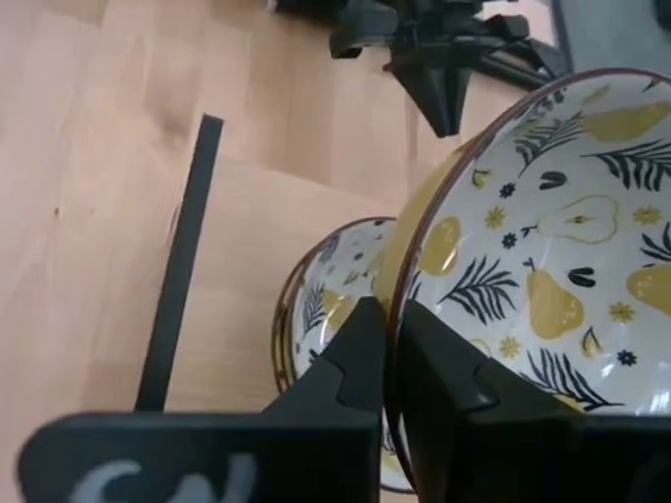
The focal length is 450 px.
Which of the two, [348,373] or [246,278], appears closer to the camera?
[348,373]

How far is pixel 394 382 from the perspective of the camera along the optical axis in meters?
0.089

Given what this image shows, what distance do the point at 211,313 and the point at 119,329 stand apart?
6.26 inches

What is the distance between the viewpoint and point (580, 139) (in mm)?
136

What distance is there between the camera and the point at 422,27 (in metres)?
0.394

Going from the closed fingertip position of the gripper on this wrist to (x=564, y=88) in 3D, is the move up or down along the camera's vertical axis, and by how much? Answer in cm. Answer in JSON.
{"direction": "up", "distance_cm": 6.2}

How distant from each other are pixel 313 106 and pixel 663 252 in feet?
1.451

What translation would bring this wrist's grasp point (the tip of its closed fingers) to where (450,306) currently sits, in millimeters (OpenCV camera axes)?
(25, -1, 34)

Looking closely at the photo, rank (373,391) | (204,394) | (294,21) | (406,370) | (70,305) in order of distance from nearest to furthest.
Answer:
(373,391), (406,370), (204,394), (70,305), (294,21)

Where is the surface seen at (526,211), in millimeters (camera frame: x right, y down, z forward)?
(63, -13, 147)

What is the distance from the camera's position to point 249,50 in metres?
0.524

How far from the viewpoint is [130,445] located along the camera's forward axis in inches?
1.37

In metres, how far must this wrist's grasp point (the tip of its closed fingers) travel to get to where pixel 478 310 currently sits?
0.053

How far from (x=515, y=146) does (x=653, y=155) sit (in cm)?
4.6

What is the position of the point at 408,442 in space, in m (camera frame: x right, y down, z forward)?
(0.013, 0.035, 0.082)

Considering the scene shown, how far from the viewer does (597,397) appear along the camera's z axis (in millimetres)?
152

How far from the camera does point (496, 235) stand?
0.146 meters

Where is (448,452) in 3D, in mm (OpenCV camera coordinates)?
(15, 28, 62)

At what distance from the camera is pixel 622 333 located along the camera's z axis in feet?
0.510

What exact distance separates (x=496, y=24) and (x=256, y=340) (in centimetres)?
37.6

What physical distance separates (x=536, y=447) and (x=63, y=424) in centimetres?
3.9

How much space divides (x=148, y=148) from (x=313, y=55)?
0.244 meters

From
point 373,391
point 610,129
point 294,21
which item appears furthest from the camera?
point 294,21

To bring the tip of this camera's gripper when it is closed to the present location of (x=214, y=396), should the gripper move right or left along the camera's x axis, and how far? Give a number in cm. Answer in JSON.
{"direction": "left", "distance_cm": 7.9}

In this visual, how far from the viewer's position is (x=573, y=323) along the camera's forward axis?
0.157m

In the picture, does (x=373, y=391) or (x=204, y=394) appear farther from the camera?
(x=204, y=394)
